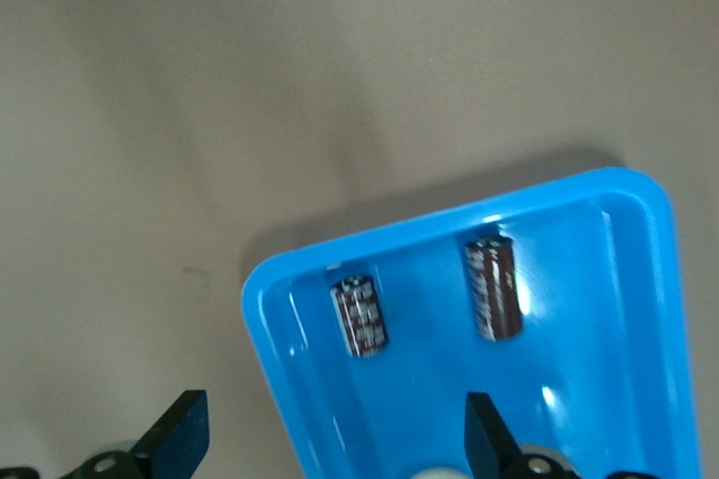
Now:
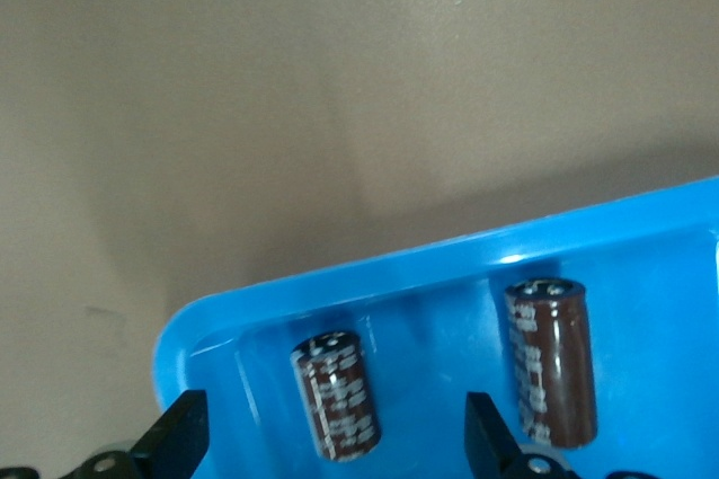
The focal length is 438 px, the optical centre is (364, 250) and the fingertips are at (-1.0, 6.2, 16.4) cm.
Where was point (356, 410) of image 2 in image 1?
[373, 323]
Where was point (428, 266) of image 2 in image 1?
[416, 231]
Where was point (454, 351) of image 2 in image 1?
[434, 284]
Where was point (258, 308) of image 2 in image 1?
[310, 261]
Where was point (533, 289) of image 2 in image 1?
[482, 242]
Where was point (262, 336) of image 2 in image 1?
[307, 281]
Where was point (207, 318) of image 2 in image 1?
[275, 269]
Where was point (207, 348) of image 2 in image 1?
[275, 289]
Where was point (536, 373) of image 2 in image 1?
[484, 295]
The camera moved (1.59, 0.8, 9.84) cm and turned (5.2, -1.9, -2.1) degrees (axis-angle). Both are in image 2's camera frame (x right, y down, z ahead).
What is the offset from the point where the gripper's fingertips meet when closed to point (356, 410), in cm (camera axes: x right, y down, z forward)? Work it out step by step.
In image 1: (373, 323)
Lens distortion: small
Corrected for the turn = (373, 323) rotated by (-5.2, 1.9, 2.1) degrees = (384, 365)
Disparity in y = 365 - 410 = -45 px
Pixels from centre = 365 - 250 = 115 px
Depth = (focal length * move down - pixels from centre * move ahead) / disparity = (438 * 0.8 - 115 * 9.84) / (-45) = (350.4 - 1131.6) / (-45) = -781.2 / (-45) = 17.4 cm
Right of the camera = (x - centre x) * depth / focal length = (356 - 364) * 17.4 / 438 = -0.3 cm
Down from the camera = (y - centre y) * depth / focal length = (410 - 250) * 17.4 / 438 = 6.4 cm
Offset = (right, down, depth) - fingertips = (-0.3, 6.4, 17.4) - (-1.0, 6.2, 16.4) = (0.7, 0.2, 1.0) cm
Between the fingers? maybe
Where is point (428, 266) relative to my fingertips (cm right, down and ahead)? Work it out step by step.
In image 1: (416, 231)
Lens distortion: small
Corrected for the turn = (416, 231) rotated by (-5.2, 1.9, 2.1) degrees = (431, 273)
Disparity in y = 273 - 266 = 7 px, too small to triangulate
Estimated depth: about 15.8 cm
Right of the camera = (x - centre x) * depth / focal length = (428 - 364) * 15.8 / 438 = 2.3 cm
Down from the camera = (y - centre y) * depth / focal length = (266 - 250) * 15.8 / 438 = 0.6 cm
Offset = (right, down, depth) - fingertips = (2.3, 0.6, 15.8) - (-1.0, 6.2, 16.4) = (3.3, -5.6, -0.6) cm
Between the fingers? no
